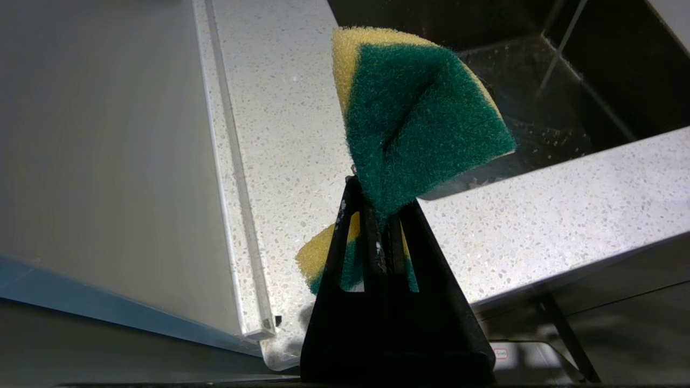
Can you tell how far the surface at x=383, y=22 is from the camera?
The surface at x=383, y=22 sits about 62.9 centimetres away.

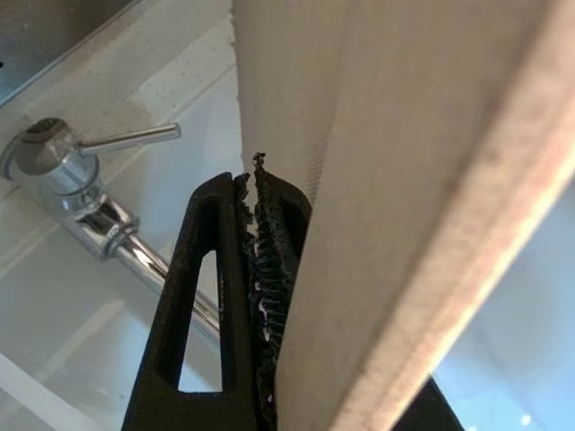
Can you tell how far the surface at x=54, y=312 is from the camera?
The surface at x=54, y=312 sits about 49.4 centimetres away.

